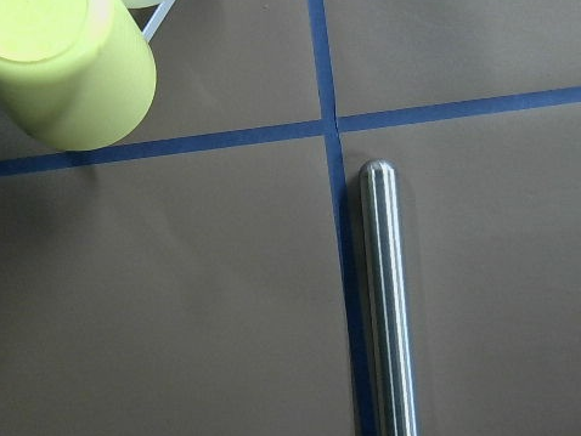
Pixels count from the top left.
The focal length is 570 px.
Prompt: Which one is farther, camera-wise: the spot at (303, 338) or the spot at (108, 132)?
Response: The spot at (303, 338).

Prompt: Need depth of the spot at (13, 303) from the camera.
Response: 355mm.

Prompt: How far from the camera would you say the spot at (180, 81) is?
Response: 352mm.

